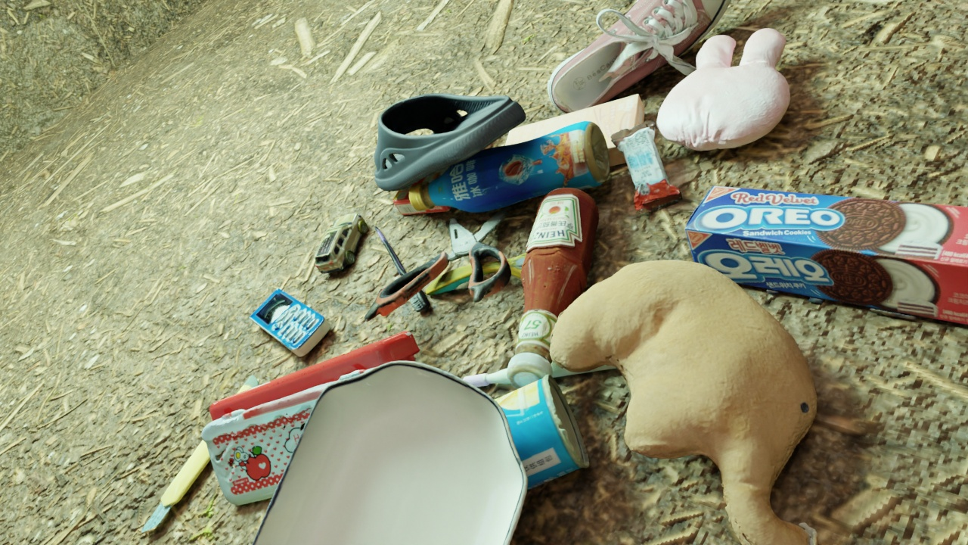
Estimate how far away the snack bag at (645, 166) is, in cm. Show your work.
Opposite edges: (632, 127), (660, 207)
Actual span parallel to the image plane ≈ 8.0 cm
Span in the image = √((660 − 632)² + (207 − 127)²) = 85 px
Focal length ≈ 690 px
Depth = focal length × actual span ÷ span in the image = 690 × 8.0 ÷ 85 = 64.9 cm
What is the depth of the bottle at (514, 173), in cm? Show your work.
Opposite edges: (395, 198), (608, 149)
Actual span parallel to the image plane ≈ 22.7 cm
Span in the image = √((608 − 395)² + (198 − 149)²) = 219 px
Depth = focal length × actual span ÷ span in the image = 690 × 22.7 ÷ 219 = 71.5 cm
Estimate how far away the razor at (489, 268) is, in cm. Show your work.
Opposite edges: (425, 287), (521, 269)
Actual span parallel to the image plane ≈ 9.5 cm
Span in the image = √((521 − 425)² + (287 − 269)²) = 98 px
Depth = focal length × actual span ÷ span in the image = 690 × 9.5 ÷ 98 = 66.9 cm
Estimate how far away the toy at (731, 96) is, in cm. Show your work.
Opposite edges: (662, 101), (790, 101)
Actual span parallel to the image plane ≈ 12.3 cm
Span in the image = 790 − 662 = 128 px
Depth = focal length × actual span ÷ span in the image = 690 × 12.3 ÷ 128 = 66.3 cm
